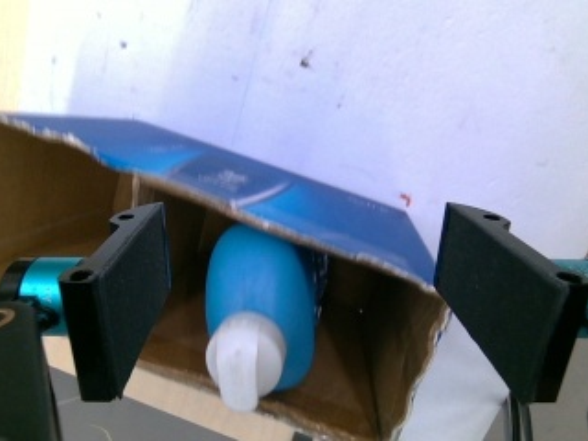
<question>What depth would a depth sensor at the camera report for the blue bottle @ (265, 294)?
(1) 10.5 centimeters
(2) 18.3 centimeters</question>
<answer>2</answer>
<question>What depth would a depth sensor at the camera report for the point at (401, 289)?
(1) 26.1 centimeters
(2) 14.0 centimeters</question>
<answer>1</answer>
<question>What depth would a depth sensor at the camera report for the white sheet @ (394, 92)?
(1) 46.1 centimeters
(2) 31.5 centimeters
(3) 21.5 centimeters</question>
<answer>2</answer>
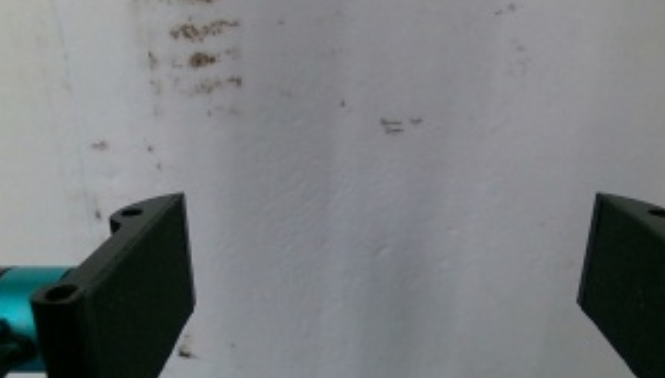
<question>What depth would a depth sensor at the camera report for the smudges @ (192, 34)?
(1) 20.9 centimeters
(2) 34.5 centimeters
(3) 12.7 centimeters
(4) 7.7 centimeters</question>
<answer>1</answer>
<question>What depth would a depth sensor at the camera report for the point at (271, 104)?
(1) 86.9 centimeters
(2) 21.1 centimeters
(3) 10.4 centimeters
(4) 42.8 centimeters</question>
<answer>2</answer>
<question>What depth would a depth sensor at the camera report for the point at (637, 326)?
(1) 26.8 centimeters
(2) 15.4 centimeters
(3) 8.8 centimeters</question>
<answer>3</answer>
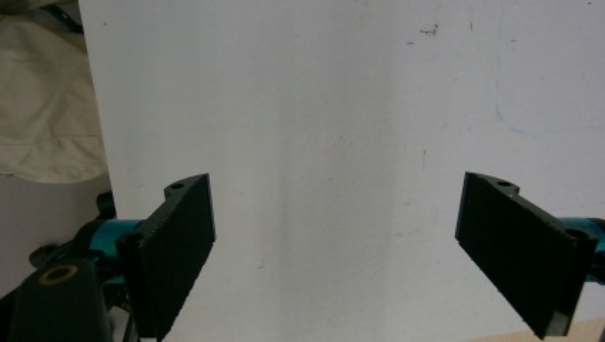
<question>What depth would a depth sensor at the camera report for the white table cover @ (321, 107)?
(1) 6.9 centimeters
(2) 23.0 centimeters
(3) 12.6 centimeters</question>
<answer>2</answer>
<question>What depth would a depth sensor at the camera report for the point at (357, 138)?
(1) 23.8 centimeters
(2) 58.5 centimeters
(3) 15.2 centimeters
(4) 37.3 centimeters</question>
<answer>1</answer>
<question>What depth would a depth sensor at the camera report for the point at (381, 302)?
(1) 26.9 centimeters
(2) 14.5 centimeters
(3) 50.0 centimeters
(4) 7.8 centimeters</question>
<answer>1</answer>
